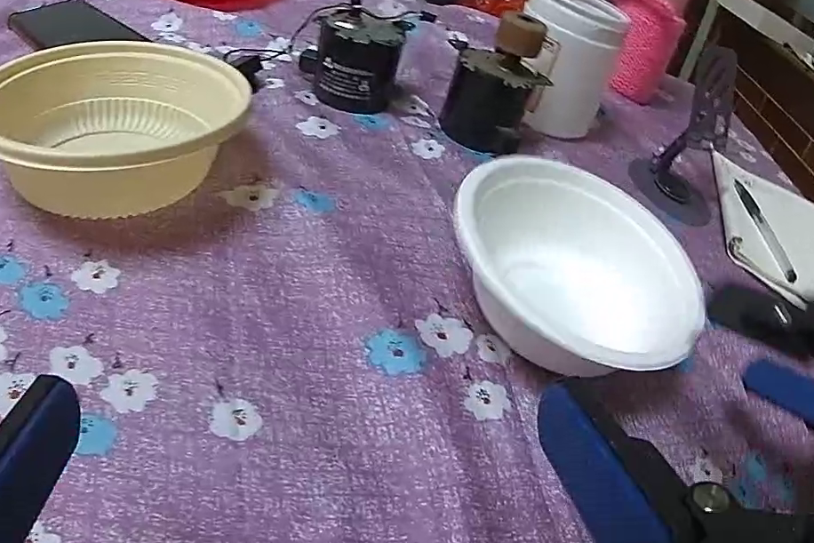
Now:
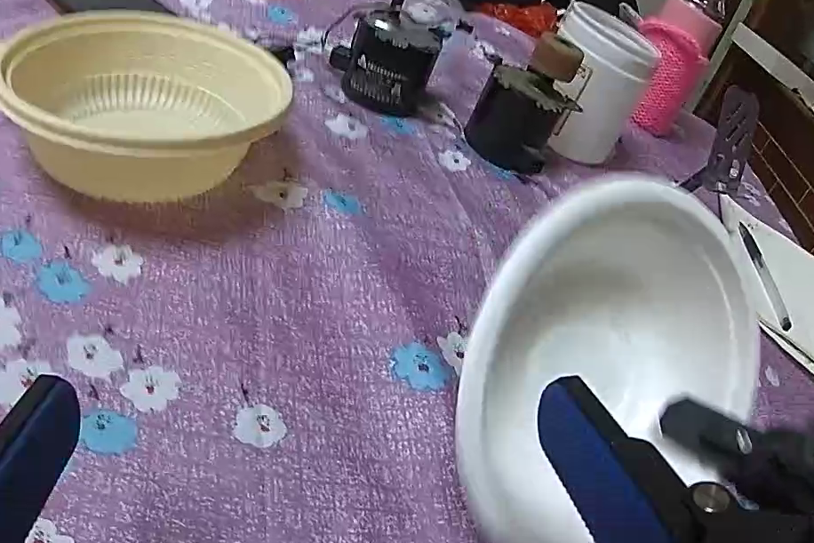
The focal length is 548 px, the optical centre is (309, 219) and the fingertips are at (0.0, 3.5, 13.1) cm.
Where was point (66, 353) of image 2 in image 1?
[49, 364]
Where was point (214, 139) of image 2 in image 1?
[174, 148]
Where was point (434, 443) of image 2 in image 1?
[412, 426]
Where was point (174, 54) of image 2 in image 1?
[140, 75]
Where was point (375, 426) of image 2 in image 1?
[352, 412]
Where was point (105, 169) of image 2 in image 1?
[76, 188]
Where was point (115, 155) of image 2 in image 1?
[83, 173]
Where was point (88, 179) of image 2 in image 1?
[62, 201]
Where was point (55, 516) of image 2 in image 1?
[44, 516]
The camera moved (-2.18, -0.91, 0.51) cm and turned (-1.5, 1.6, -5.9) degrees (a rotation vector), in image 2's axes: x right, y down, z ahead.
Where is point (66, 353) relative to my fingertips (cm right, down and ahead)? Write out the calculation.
Same point in image 1: (49, 364)
Lens distortion: too large to triangulate
Estimated depth: about 18.3 cm
Right of the camera: about -9.0 cm
Down from the camera: about 4.9 cm
From the fingertips = (right, down, depth) - fingertips = (-9.0, 4.9, 18.3) - (0.0, 3.5, 13.1) = (-9.0, 1.4, 5.2) cm
Between the fingers? no
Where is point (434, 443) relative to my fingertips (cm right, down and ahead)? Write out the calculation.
Same point in image 1: (412, 426)
Lens distortion: too large to triangulate
Estimated depth: about 19.3 cm
Right of the camera: about 4.8 cm
Down from the camera: about 8.6 cm
From the fingertips = (right, down, depth) - fingertips = (4.8, 8.6, 19.3) - (0.0, 3.5, 13.1) = (4.8, 5.1, 6.2) cm
Between the fingers? no
